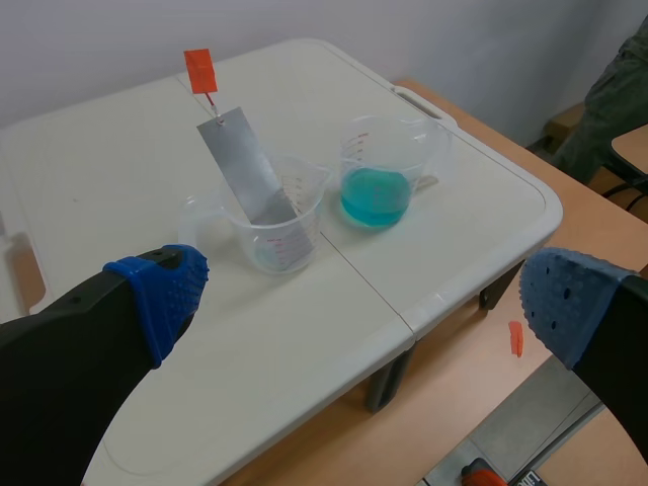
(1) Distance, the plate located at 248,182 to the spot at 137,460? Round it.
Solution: roughly 9 in
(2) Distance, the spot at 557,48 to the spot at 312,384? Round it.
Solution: roughly 62 in
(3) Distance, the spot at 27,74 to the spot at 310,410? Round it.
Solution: roughly 25 in
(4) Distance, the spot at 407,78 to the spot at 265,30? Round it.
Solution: roughly 18 in
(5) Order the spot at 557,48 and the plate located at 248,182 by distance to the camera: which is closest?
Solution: the plate located at 248,182
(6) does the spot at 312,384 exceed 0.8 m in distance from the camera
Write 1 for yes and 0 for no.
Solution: 0
